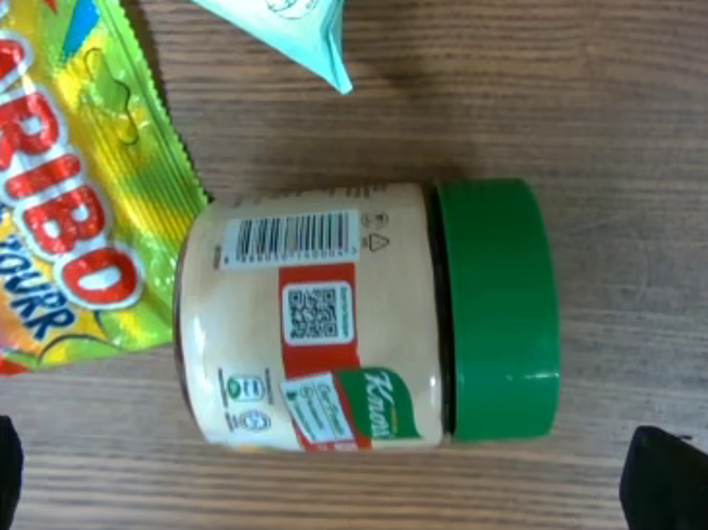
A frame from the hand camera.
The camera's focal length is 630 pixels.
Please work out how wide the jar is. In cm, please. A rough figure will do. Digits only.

8

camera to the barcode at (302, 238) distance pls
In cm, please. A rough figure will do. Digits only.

14

